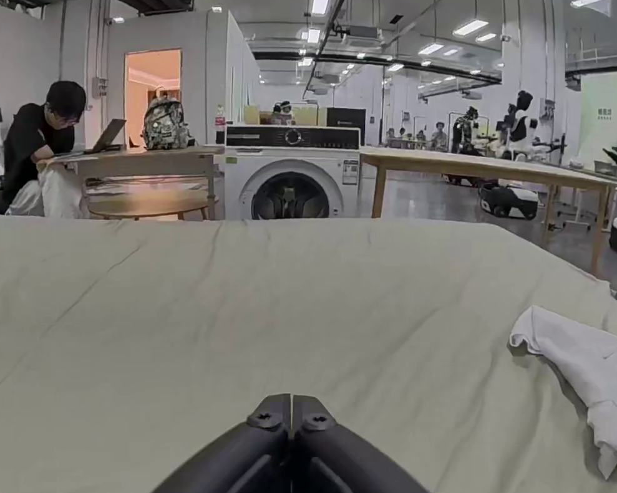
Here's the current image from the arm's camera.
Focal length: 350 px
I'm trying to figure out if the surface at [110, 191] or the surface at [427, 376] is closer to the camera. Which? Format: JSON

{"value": "surface at [427, 376]"}

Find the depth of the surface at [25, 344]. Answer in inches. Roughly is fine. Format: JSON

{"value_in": 15}

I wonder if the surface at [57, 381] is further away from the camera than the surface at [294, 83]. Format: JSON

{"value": false}

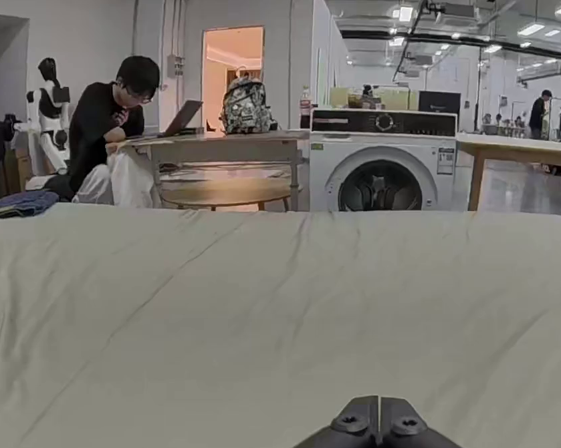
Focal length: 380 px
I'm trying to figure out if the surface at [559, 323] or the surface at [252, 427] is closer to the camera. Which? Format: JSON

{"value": "surface at [252, 427]"}

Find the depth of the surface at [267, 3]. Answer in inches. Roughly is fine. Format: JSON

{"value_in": 238}

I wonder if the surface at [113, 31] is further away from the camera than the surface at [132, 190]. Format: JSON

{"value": true}

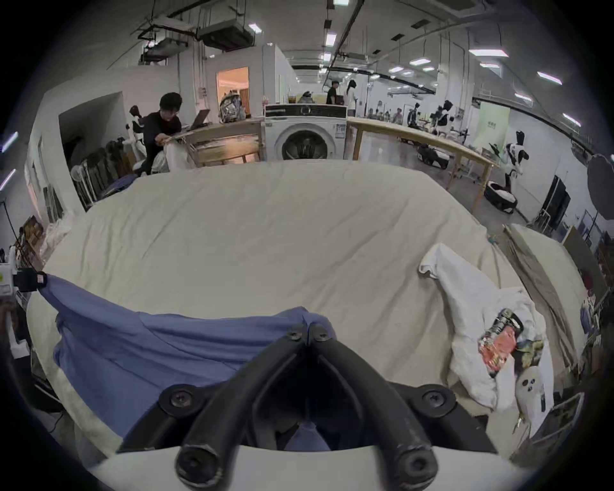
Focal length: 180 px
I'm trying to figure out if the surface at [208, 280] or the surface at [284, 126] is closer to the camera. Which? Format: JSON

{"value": "surface at [208, 280]"}

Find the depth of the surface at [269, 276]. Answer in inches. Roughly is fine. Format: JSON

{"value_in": 13}

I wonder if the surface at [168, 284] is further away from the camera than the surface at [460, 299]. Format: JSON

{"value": true}

